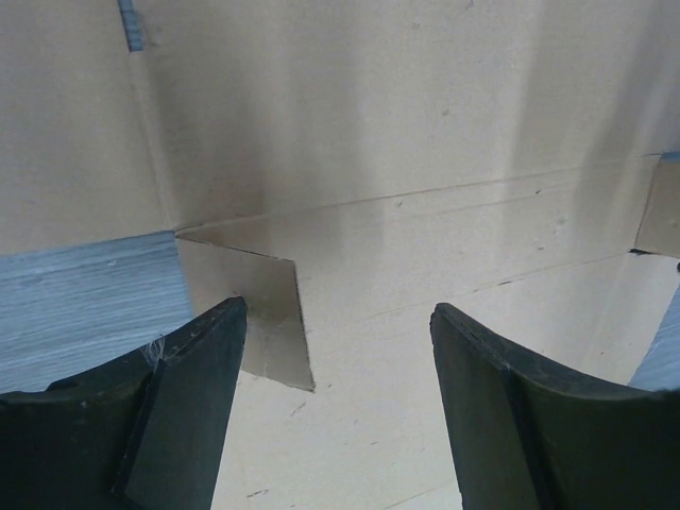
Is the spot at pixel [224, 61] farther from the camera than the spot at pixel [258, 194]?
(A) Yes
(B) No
B
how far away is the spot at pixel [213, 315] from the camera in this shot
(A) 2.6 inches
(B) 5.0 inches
B
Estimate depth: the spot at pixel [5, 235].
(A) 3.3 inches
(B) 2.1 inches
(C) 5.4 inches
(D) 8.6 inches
C
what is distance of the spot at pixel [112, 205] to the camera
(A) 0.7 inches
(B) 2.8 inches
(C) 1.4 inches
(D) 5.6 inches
D
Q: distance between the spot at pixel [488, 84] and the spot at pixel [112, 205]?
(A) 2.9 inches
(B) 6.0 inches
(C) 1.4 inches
B
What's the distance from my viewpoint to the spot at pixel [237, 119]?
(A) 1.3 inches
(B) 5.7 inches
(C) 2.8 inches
B
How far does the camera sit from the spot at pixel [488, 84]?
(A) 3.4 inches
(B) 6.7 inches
B
